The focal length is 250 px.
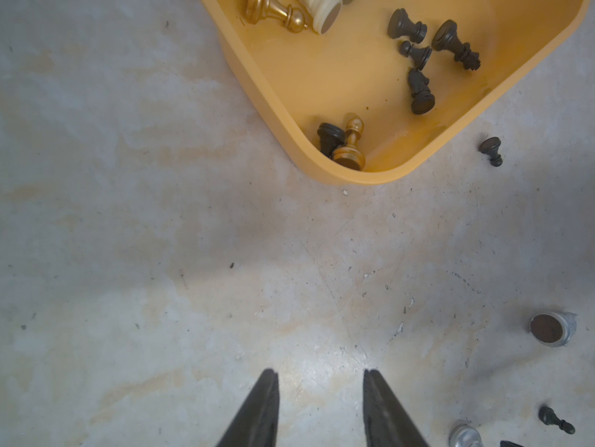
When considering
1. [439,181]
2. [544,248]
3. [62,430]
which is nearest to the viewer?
[62,430]

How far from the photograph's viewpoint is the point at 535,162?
0.23 m

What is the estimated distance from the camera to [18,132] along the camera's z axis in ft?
0.52

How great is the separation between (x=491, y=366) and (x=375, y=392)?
8.64 inches

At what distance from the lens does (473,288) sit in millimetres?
213

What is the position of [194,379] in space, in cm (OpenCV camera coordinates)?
(-6.9, 9.9, 16.9)

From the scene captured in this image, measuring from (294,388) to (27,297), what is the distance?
175 mm

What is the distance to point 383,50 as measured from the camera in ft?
0.66

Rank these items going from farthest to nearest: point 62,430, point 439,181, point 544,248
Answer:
point 544,248
point 439,181
point 62,430

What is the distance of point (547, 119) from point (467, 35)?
0.11 metres

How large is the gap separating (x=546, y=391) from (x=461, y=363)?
110 mm

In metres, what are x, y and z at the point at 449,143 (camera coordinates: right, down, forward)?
(0.133, -0.065, 0.213)

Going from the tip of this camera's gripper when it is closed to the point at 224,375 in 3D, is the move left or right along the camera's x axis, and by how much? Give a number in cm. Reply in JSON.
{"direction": "left", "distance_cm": 5.5}

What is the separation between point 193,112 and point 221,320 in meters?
0.13

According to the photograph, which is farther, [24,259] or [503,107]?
[503,107]

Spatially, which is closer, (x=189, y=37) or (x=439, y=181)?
(x=189, y=37)

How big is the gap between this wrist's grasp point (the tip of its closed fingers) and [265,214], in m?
0.11

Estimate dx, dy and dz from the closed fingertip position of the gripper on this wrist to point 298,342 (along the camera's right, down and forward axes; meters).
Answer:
(-0.004, 0.029, 0.090)

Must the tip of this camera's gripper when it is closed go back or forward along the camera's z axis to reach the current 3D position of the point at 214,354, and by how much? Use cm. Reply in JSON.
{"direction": "forward", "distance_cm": 7.9}

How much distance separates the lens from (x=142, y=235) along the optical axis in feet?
0.55

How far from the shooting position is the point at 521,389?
22.1 cm

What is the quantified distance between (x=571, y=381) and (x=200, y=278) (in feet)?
1.21

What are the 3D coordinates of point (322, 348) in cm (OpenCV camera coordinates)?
(1.9, 8.9, 18.6)

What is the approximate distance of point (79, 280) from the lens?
0.524 ft

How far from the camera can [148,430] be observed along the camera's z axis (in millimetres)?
163

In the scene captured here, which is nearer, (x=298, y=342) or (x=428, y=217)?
(x=298, y=342)

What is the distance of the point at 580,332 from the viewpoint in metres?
0.24
